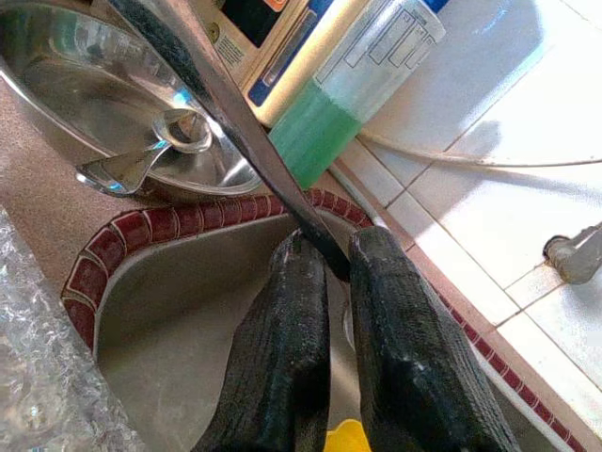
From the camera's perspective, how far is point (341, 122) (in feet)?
0.986

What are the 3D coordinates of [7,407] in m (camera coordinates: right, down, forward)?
(-0.070, 0.044, 0.090)

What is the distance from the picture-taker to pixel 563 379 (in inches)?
16.13

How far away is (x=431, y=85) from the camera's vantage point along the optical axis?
0.432m

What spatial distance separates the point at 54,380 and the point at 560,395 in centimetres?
49.6

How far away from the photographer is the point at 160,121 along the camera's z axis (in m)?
0.248

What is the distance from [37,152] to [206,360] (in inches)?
9.21

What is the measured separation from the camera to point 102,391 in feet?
0.342

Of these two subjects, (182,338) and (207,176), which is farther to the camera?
(182,338)

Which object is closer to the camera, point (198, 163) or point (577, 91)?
point (198, 163)

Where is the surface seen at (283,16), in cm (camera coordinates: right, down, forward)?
(-1.3, -17.1, 30.9)

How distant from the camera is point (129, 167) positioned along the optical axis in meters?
0.149

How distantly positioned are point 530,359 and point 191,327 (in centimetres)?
37.3

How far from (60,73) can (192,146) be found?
84mm

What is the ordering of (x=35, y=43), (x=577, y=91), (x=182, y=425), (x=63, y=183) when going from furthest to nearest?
(x=577, y=91), (x=182, y=425), (x=35, y=43), (x=63, y=183)

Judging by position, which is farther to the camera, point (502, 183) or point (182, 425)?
point (502, 183)

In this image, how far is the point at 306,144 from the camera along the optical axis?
312mm

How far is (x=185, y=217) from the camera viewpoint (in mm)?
215

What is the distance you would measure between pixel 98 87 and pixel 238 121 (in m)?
0.211

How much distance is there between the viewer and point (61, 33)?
0.217 metres

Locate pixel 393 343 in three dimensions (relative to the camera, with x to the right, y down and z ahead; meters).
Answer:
(0.015, 0.019, 0.059)

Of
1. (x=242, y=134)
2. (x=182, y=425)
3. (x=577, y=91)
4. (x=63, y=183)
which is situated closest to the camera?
(x=242, y=134)

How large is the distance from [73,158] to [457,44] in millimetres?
406
